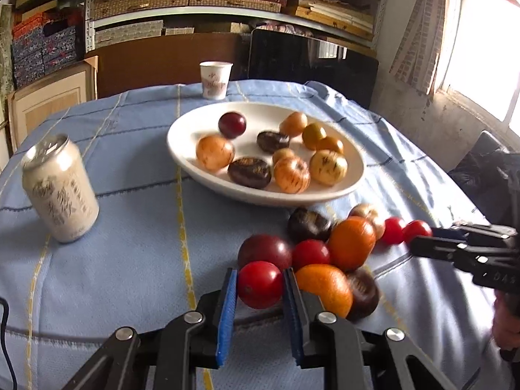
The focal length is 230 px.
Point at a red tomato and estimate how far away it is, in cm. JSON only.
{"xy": [259, 284], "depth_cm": 10.9}
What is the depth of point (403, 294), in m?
0.175
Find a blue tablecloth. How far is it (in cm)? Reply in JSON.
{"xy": [133, 264], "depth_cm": 16.6}
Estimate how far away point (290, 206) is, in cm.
20.6
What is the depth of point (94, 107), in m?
0.398
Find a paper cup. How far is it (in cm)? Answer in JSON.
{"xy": [215, 79], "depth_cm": 41.6}
